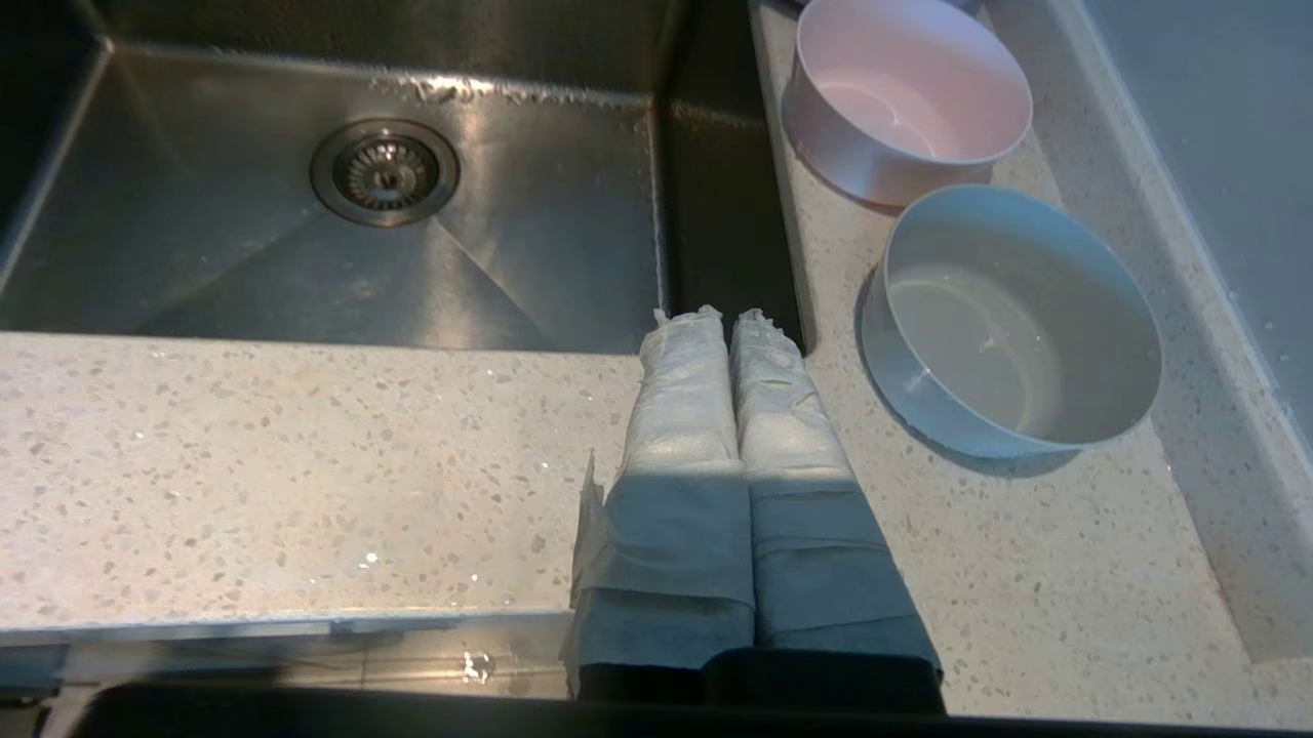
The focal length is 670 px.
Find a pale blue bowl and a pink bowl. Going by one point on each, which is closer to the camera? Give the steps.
Pale blue bowl: at (1016, 324), depth: about 30.6 cm
Pink bowl: at (908, 97), depth: about 36.6 cm
Compare the depths: 30.6 < 36.6
Answer: pale blue bowl
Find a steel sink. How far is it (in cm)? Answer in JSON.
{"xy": [255, 276], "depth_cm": 49.6}
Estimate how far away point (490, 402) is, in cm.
24.7
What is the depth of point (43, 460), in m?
0.212
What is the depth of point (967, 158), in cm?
34.4
